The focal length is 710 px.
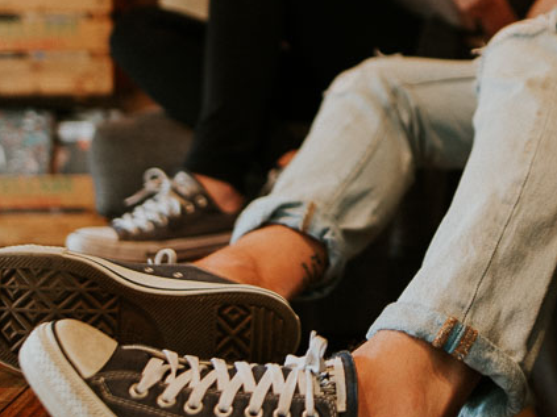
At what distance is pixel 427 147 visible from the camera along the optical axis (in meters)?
0.93

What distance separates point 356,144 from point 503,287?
34cm

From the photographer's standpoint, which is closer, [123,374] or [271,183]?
[123,374]

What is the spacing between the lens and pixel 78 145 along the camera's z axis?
216 centimetres

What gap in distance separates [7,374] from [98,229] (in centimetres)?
37

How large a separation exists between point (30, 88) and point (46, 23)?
7.2 inches

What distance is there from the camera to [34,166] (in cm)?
216

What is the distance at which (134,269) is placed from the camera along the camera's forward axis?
0.68 metres

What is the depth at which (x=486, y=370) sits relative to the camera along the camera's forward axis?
0.56 m

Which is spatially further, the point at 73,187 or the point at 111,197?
the point at 73,187

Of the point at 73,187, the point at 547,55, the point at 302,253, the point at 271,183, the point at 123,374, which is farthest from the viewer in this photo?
the point at 73,187

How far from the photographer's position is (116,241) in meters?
1.02

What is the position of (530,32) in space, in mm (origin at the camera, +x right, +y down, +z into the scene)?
(272, -190, 717)

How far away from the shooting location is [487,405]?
599 millimetres

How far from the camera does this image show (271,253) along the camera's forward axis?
80cm

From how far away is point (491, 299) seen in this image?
569 mm

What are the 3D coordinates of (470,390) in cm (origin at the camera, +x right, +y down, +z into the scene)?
(16, 15, 59)

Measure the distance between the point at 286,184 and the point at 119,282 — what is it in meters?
0.27

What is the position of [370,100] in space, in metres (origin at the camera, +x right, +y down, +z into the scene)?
(0.12, -0.14, 0.90)

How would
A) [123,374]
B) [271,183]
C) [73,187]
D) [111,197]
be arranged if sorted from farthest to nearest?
[73,187] → [111,197] → [271,183] → [123,374]

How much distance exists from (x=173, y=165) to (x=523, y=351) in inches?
34.1

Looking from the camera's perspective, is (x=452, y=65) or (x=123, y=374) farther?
(x=452, y=65)

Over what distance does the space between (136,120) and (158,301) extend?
0.80 metres
